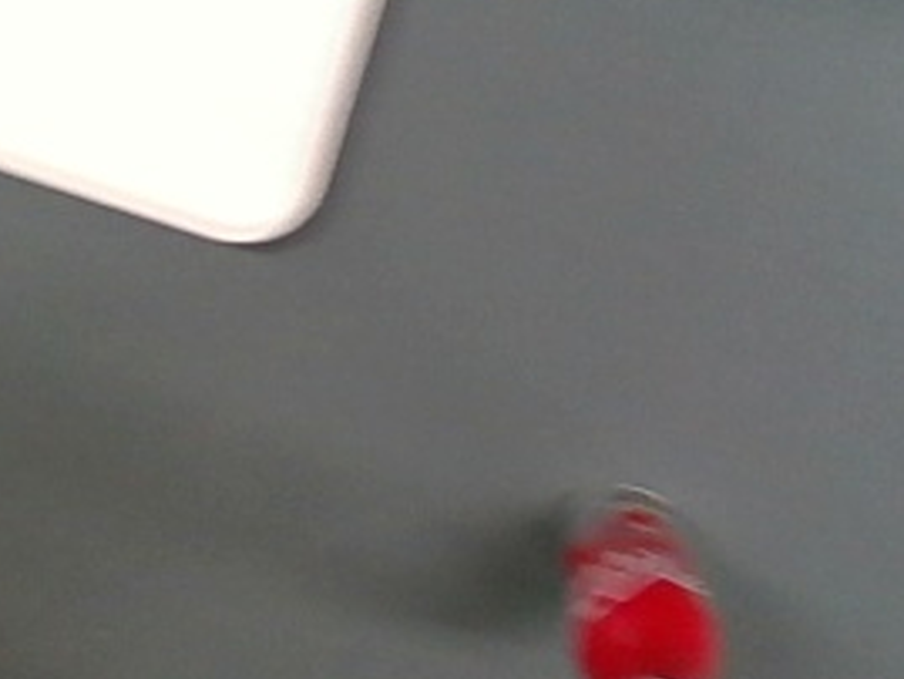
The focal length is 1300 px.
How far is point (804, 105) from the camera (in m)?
0.542
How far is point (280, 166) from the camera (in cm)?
55.5
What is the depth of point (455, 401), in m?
0.572
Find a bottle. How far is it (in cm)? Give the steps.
Position in the image: (643, 620)
Opposite edges: (574, 656), (716, 627)
Span in pixels = sqrt((716 - 574)^2 + (656 - 627)^2) = 145 px
Real span: about 5.1 cm
Distance = focal length * real span / span in pixels = 1300 * 5.1 / 145 = 45.7 cm
